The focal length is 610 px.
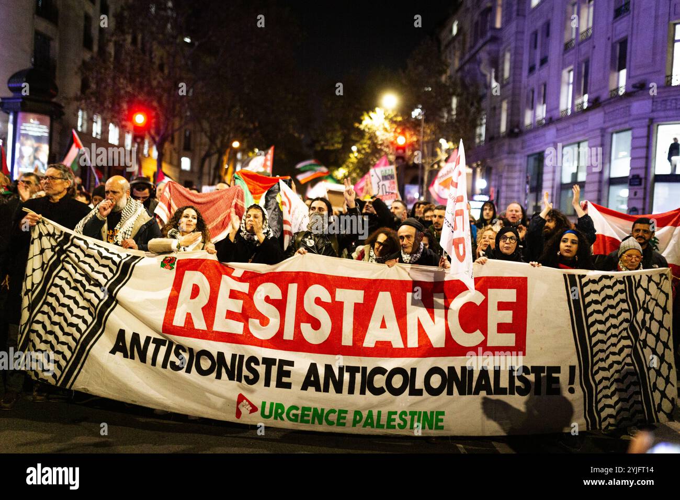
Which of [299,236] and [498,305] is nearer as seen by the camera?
[498,305]

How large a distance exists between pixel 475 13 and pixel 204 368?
1626 inches

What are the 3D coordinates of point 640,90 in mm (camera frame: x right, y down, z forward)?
(10513, -5572, 21359)

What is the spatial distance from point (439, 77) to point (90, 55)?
20514mm

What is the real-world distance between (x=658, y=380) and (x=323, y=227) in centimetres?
353

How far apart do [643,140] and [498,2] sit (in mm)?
19065

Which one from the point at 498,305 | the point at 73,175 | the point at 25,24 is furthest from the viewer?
the point at 25,24

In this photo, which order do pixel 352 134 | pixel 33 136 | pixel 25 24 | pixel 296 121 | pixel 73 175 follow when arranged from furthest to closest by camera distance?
pixel 352 134, pixel 296 121, pixel 25 24, pixel 33 136, pixel 73 175

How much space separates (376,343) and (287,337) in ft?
2.31

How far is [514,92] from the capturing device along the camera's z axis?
110 feet

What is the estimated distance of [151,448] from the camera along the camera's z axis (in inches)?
170

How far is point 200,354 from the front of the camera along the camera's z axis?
4801 millimetres

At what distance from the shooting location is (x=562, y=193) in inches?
1079

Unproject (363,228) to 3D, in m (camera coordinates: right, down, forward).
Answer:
(0.31, -0.29, 8.12)

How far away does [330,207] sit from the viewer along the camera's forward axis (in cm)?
743

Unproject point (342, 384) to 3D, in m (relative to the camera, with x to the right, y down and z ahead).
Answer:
(0.02, 1.04, 4.71)

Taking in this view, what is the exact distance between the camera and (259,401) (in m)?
4.70

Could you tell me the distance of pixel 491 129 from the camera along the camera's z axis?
3666 cm

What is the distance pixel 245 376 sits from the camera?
187 inches

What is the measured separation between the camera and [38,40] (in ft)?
86.9

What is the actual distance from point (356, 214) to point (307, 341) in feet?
10.6

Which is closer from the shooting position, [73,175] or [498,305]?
[498,305]
